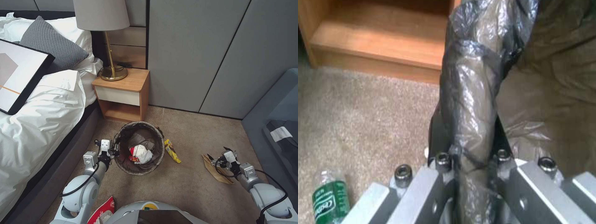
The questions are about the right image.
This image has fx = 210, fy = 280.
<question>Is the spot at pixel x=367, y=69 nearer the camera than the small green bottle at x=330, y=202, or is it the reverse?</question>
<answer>the small green bottle at x=330, y=202</answer>
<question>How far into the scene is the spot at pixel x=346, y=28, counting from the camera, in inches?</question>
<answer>~24.1 inches</answer>
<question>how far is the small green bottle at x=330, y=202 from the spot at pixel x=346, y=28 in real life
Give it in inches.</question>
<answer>~15.6 inches</answer>
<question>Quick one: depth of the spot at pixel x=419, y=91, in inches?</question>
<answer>~25.0 inches</answer>
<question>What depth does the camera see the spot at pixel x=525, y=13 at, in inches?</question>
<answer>~5.1 inches</answer>
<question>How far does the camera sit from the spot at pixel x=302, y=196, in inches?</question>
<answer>~17.4 inches</answer>
